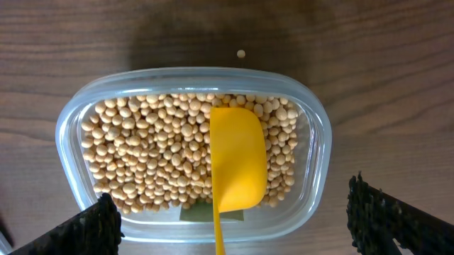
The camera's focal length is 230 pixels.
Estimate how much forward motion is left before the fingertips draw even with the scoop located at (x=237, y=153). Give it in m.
Approximately 0.043 m
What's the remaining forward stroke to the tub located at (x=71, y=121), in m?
Approximately 0.046 m
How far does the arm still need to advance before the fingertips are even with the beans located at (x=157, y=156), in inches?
Approximately 2.4 in
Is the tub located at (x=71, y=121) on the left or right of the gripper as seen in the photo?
Left
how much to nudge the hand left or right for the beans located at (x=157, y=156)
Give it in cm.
4.6 cm to the left
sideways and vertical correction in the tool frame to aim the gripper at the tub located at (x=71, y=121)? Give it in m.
0.087 m to the left, then 0.020 m up
